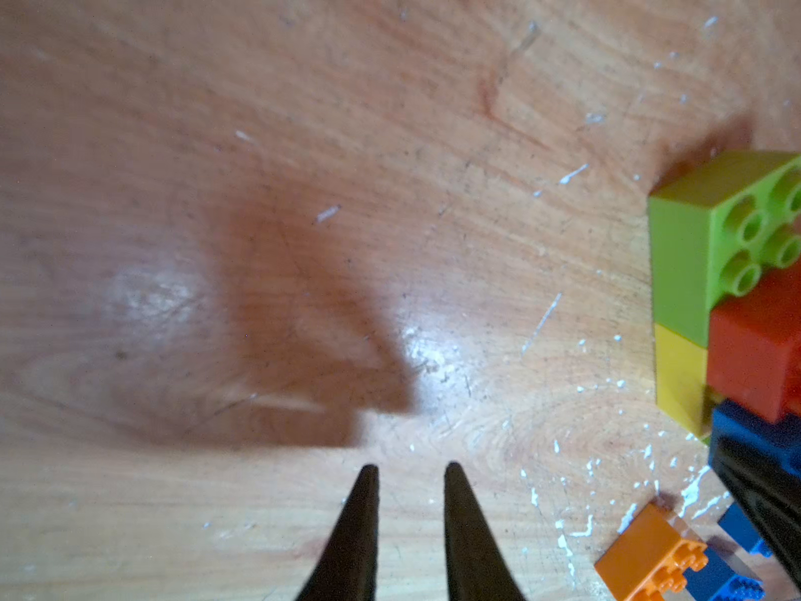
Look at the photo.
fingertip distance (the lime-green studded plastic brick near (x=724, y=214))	4 inches
